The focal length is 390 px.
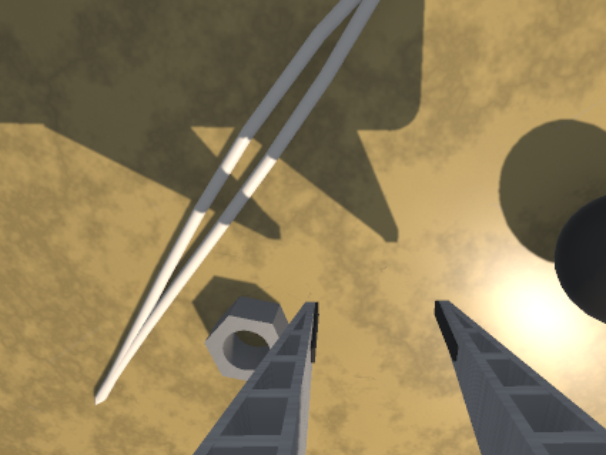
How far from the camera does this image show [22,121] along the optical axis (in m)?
0.135

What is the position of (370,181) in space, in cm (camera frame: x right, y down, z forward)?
(2.2, -1.5, 12.5)

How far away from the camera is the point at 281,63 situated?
0.117 metres

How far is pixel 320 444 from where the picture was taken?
16.4 centimetres

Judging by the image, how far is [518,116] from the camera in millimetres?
112

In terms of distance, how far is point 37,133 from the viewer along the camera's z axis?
0.444 feet

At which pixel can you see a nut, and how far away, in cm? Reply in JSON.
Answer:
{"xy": [234, 348], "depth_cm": 14.5}

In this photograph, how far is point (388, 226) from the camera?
0.129 metres

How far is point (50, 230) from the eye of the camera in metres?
0.146

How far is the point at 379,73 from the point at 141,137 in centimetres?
7.7

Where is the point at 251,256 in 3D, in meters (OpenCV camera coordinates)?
(-0.017, 0.010, 0.139)

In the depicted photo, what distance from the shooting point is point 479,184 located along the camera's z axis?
0.120 metres

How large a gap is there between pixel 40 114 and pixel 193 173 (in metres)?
0.050
